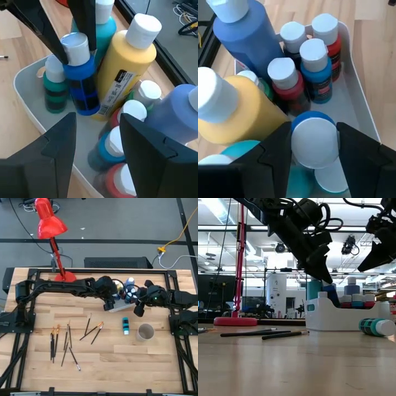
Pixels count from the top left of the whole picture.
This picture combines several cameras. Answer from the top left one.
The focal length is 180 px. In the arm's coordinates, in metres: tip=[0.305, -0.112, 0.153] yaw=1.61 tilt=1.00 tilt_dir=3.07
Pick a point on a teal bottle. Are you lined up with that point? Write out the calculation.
Teal bottle: pixel (54, 88)
Where the gripper would land if it went straight down: (78, 173)
Gap right in the picture ≈ -0.036 m
Gap up in the picture ≈ 0.093 m
Picture right, in the arm's axes = (cos(yaw), sin(yaw)) = (cos(1.61), sin(1.61)) = (-0.039, 0.999)
Picture up, in the arm's axes = (-sin(yaw), cos(yaw)) = (-0.999, -0.039)
Move = gap right × picture right + gap up × picture up = -0.036 × (-0.039, 0.999) + 0.093 × (-0.999, -0.039) = (-0.092, -0.040) m
New position = tip + move = (0.305, -0.112) + (-0.092, -0.040) = (0.213, -0.152) m
Distance to move = √((-0.092)² + (-0.040)²) = 0.100 m
Lined up (within 0.02 m)? 0.100 ≥ 0.02, so no
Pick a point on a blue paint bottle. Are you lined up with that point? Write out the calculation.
Blue paint bottle: pixel (79, 82)
Where the gripper would land if it went straight down: (78, 173)
Gap right in the picture ≈ -0.009 m
Gap up in the picture ≈ 0.074 m
Picture right, in the arm's axes = (cos(yaw), sin(yaw)) = (cos(1.61), sin(1.61)) = (-0.039, 0.999)
Picture up, in the arm's axes = (-sin(yaw), cos(yaw)) = (-0.999, -0.039)
Move = gap right × picture right + gap up × picture up = -0.009 × (-0.039, 0.999) + 0.074 × (-0.999, -0.039) = (-0.074, -0.012) m
New position = tip + move = (0.305, -0.112) + (-0.074, -0.012) = (0.231, -0.124) m
Distance to move = √((-0.074)² + (-0.012)²) = 0.075 m
Lined up (within 0.02 m)? 0.075 ≥ 0.02, so no
